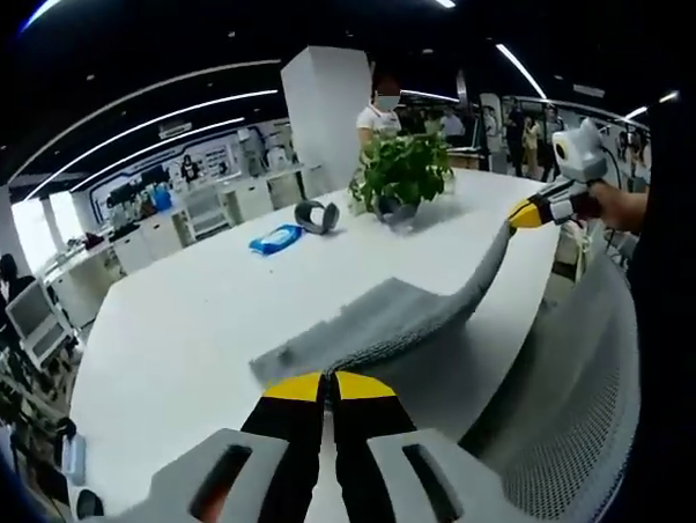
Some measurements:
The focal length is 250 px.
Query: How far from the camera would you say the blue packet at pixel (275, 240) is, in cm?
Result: 78.6 cm
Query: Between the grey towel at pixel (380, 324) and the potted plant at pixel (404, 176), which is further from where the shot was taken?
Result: The potted plant
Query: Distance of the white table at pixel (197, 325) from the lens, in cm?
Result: 46.9 cm
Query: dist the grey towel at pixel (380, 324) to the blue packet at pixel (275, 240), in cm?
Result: 51.0 cm
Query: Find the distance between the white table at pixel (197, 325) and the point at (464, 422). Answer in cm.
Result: 54.9 cm
